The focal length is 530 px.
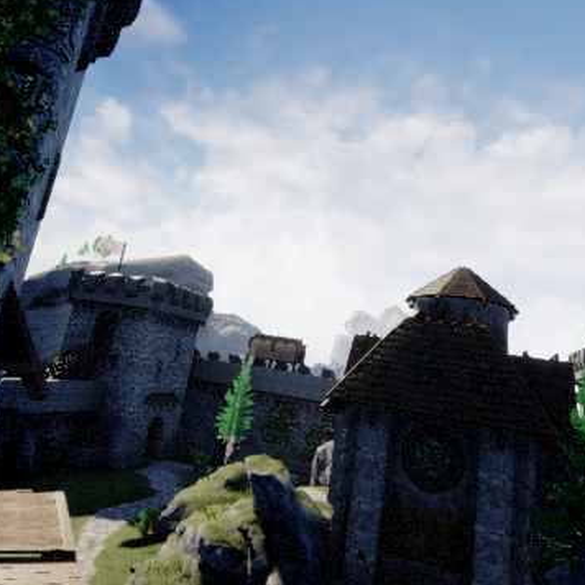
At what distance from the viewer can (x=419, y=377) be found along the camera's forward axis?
18.3m

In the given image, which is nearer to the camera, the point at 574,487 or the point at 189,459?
the point at 574,487

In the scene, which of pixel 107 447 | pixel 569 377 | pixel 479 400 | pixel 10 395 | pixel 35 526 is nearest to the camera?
pixel 35 526

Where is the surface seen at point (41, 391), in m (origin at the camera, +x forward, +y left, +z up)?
(8.03, 3.63, -1.38)

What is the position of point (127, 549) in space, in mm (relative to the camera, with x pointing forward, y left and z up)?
(30479, 8736, -13355)

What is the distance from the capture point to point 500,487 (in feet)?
54.7

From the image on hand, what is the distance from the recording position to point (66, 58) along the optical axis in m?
6.93

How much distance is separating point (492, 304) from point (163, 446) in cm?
4043

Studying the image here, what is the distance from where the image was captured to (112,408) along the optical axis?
52.4 meters

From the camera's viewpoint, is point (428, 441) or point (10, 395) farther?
point (10, 395)

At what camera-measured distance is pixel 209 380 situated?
2548 inches

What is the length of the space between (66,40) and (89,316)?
51.8 metres

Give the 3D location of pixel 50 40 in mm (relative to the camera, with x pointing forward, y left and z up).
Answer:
(6618, 3202, 3346)

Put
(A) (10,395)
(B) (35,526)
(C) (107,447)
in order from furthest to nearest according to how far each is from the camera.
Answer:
(C) (107,447) > (A) (10,395) > (B) (35,526)

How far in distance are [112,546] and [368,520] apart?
19.0 metres

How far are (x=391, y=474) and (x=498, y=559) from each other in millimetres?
3707

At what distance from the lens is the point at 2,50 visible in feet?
20.6

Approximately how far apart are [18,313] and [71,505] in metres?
33.6

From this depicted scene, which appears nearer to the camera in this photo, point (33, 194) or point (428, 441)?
point (33, 194)

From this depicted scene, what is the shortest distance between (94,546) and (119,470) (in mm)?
18423

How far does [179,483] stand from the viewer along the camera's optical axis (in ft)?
154

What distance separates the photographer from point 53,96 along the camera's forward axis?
6.82m

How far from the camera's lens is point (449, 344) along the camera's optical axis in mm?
19001
